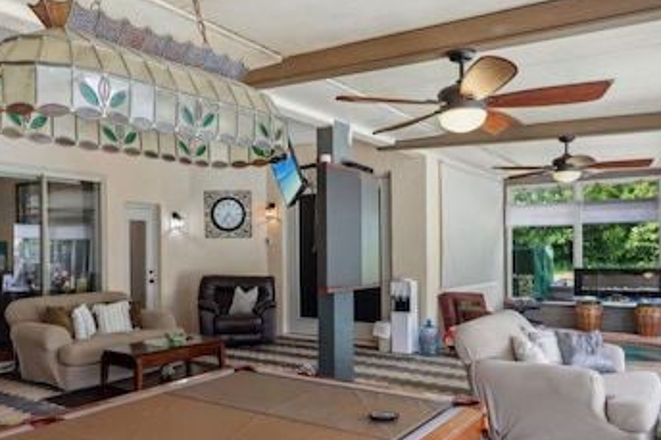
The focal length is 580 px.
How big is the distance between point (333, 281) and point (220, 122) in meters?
2.83

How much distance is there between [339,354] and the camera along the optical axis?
16.6 ft

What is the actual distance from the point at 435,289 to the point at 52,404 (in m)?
5.12

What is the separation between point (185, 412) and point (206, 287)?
616 cm

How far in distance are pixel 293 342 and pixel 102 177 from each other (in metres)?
3.50

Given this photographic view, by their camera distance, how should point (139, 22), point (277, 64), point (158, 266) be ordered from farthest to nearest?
point (158, 266)
point (277, 64)
point (139, 22)

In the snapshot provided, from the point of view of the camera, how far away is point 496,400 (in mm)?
4132

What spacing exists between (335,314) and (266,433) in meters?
3.14

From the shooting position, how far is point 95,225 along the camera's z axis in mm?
7076

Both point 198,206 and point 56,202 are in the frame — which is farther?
point 198,206

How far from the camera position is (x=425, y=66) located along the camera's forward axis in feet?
14.7

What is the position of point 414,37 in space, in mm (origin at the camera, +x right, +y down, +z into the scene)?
(497, -1123, 3774)

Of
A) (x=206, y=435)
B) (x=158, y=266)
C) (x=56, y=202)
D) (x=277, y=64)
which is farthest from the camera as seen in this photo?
(x=158, y=266)

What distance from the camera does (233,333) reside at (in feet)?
25.4

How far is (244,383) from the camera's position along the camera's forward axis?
262 centimetres

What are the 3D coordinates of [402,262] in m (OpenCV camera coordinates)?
(0.95, 0.60, 8.00)

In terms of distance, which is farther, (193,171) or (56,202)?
(193,171)

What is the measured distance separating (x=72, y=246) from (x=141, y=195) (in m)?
1.21

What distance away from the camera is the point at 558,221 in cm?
1077

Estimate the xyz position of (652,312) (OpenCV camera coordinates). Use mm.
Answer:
(4856, 1449, 9341)

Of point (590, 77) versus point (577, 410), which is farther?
point (590, 77)

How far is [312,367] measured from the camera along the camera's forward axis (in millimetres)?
6469

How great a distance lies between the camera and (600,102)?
5.80 meters
